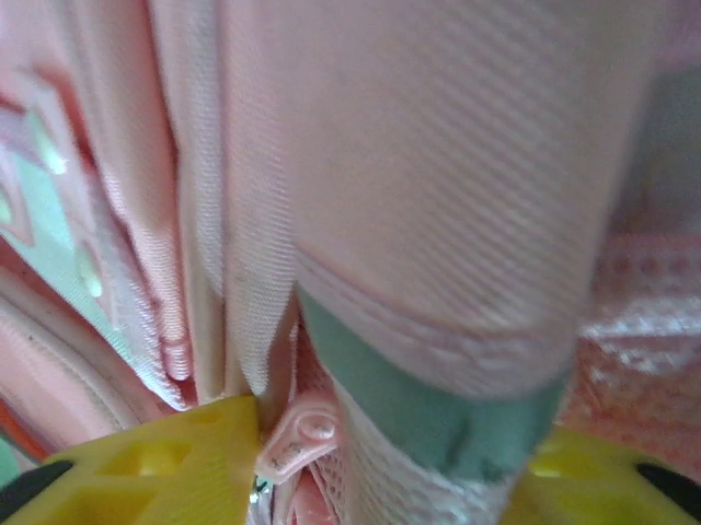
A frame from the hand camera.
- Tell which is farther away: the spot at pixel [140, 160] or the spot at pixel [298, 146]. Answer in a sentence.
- The spot at pixel [140, 160] sits farther back.
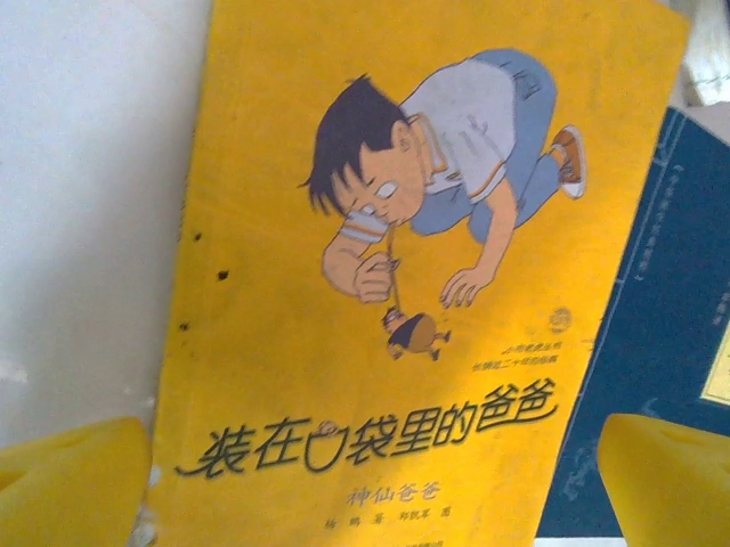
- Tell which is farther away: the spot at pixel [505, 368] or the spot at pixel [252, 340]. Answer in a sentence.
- The spot at pixel [505, 368] sits farther back.
